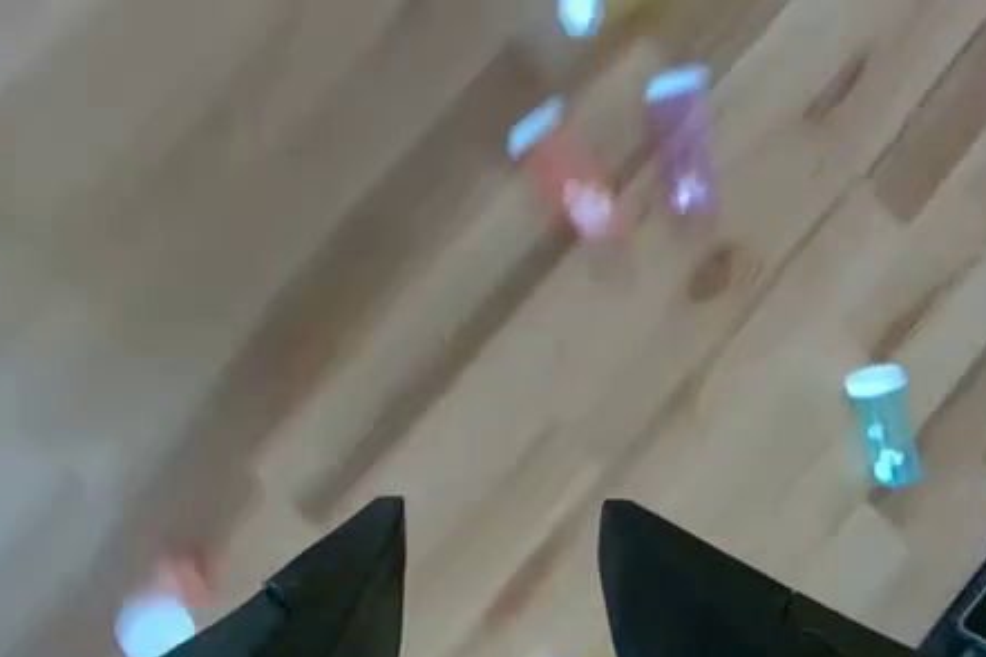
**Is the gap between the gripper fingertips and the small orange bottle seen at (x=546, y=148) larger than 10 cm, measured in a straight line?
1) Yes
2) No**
1) Yes

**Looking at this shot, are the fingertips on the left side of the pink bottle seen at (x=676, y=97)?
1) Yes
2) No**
1) Yes

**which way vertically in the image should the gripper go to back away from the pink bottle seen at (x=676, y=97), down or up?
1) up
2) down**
2) down

